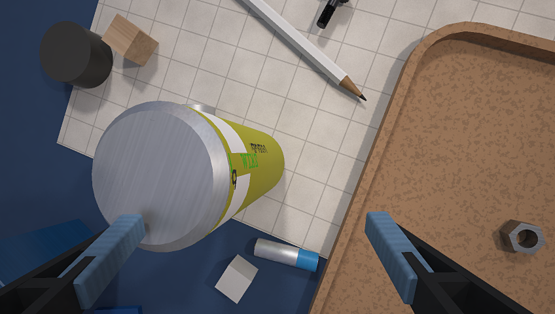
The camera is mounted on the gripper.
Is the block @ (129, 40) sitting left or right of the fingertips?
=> left
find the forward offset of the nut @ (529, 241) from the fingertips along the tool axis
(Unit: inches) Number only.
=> 2.9
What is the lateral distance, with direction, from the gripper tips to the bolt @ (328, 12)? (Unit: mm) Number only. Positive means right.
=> 48
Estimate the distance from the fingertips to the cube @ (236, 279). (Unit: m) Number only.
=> 0.138
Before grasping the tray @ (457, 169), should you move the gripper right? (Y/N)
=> Y
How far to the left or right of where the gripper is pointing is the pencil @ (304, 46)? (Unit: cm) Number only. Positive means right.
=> 3.0
